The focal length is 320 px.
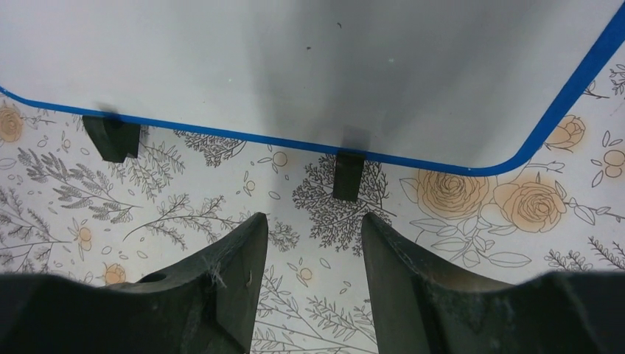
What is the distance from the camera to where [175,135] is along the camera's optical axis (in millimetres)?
208

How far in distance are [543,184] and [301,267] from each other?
141 millimetres

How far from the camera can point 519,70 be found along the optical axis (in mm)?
99

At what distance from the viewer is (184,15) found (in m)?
0.12

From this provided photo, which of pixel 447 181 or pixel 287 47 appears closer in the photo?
pixel 287 47

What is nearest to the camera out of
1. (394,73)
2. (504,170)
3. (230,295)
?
(230,295)

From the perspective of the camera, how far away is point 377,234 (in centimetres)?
11.5

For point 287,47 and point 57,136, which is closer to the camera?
point 287,47

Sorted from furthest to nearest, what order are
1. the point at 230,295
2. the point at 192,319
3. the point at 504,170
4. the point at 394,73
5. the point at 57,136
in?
the point at 57,136 > the point at 504,170 > the point at 394,73 > the point at 230,295 > the point at 192,319

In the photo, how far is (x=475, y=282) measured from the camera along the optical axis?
7.3cm

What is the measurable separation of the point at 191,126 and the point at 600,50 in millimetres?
170

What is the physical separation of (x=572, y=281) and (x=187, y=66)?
14.6 centimetres

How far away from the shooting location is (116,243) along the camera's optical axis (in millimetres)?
228

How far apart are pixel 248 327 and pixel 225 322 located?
1.17 inches

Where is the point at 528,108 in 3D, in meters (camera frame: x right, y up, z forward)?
(0.074, 0.025, 0.109)

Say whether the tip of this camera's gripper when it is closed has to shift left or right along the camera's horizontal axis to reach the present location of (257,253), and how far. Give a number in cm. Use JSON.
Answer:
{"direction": "left", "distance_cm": 2.2}

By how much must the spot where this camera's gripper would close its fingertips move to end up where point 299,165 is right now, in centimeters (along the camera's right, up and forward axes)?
(-0.9, 2.7, 4.1)

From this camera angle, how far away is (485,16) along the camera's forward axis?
0.09 metres

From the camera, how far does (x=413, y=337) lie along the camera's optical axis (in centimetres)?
6.9

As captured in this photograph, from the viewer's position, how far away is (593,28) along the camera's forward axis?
84 millimetres

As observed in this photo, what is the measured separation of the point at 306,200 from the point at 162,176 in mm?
101

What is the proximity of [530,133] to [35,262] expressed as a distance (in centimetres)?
33.8

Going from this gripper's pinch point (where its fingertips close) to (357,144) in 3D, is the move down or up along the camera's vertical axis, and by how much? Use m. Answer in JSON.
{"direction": "up", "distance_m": 0.035}

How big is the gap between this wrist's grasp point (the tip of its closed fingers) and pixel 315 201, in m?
0.04

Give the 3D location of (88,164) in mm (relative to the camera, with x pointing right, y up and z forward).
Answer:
(-163, 11, 227)

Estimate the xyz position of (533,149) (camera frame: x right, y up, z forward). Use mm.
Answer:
(85, 12, 123)

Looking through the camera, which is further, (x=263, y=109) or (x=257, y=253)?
(x=263, y=109)
